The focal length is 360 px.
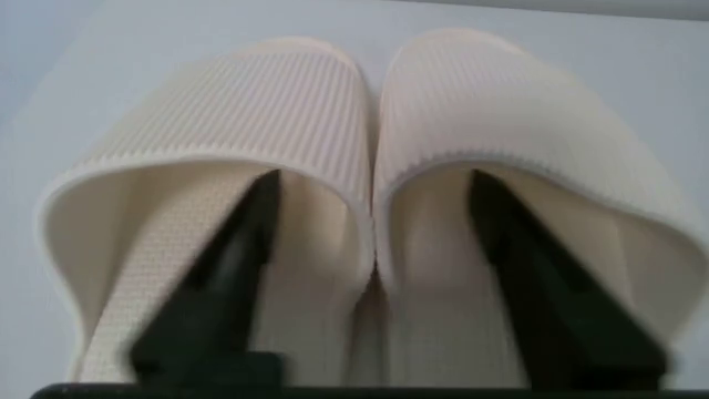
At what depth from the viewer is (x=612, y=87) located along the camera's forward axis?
0.649 feet

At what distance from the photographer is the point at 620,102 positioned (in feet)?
0.63

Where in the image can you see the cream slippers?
(277, 122)
